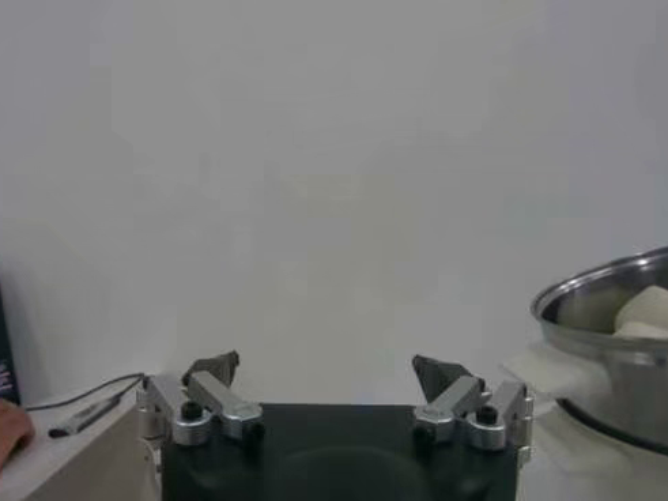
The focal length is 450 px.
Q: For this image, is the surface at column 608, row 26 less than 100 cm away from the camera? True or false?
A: True.
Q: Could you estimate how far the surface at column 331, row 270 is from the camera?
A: Approximately 68.4 cm.
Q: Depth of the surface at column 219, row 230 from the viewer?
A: Approximately 69.0 cm.
